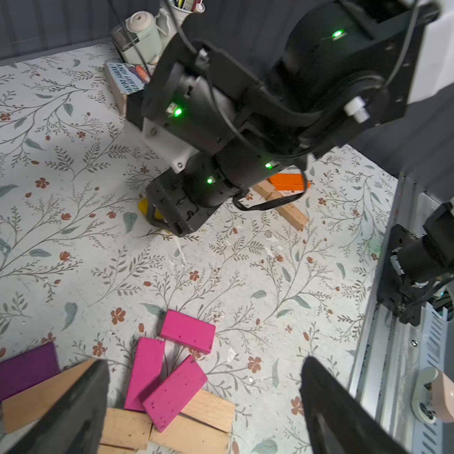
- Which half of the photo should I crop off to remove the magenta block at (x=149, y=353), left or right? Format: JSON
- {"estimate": "left"}
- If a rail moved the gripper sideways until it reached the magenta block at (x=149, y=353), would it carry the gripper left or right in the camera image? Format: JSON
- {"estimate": "left"}
